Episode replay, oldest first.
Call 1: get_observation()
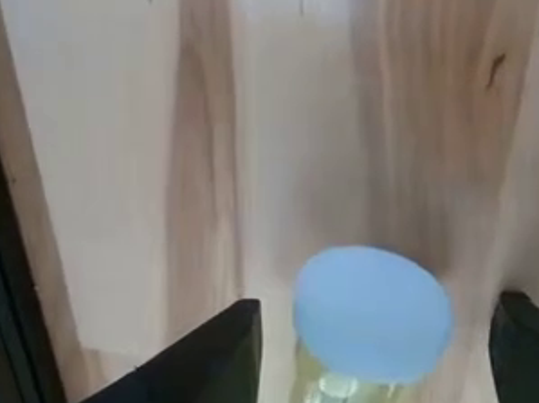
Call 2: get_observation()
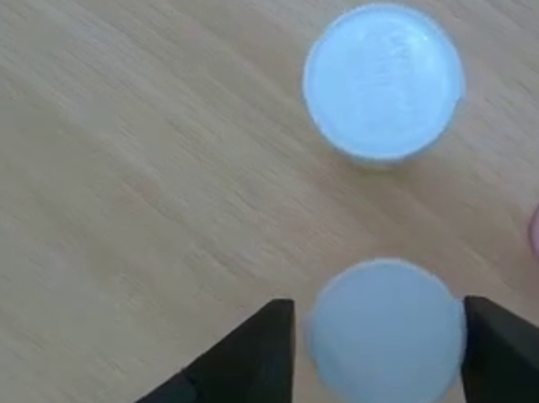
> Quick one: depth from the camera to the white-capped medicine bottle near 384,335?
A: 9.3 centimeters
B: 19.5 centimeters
A
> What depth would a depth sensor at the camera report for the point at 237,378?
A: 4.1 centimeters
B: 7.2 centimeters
B
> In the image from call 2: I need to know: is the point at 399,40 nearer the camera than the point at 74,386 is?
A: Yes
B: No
A
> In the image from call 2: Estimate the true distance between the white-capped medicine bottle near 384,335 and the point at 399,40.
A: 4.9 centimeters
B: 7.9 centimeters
A
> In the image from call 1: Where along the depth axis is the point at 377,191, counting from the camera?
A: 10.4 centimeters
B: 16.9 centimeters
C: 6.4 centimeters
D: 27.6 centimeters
A
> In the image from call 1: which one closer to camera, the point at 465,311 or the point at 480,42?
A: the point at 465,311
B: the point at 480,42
B
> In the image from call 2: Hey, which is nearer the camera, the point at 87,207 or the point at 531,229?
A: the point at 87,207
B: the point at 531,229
B
